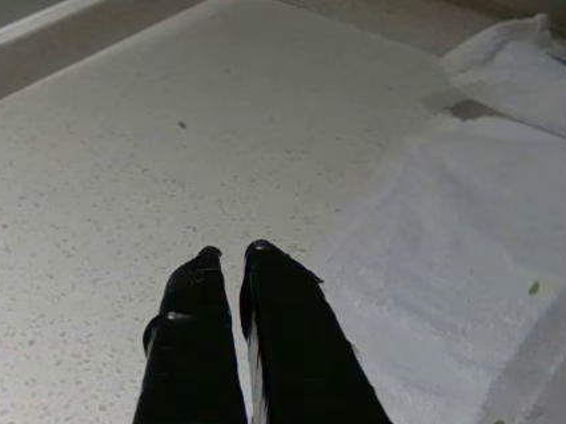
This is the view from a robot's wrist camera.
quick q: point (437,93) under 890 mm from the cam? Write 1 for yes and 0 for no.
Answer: 1
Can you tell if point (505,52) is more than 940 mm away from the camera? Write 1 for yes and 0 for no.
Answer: 0
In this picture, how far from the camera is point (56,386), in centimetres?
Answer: That's 41.1 cm.
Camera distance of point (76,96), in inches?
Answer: The depth is 25.2 in.
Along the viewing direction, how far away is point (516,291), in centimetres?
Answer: I'd say 48.7 cm.
